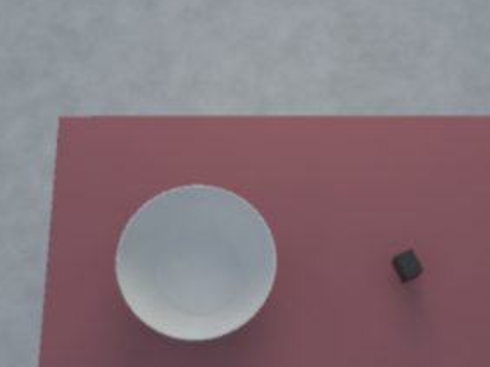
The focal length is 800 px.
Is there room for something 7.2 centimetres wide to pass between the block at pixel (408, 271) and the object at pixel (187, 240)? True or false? true
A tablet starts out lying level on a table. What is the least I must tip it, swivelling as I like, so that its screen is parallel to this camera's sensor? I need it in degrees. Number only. 21
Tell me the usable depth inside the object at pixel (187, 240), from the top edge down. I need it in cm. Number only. 5.1
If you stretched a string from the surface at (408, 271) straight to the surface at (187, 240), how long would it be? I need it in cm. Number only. 22.4
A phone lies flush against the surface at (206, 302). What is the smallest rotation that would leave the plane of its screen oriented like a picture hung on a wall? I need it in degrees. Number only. 90
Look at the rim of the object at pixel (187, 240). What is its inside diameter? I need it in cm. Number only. 14.9
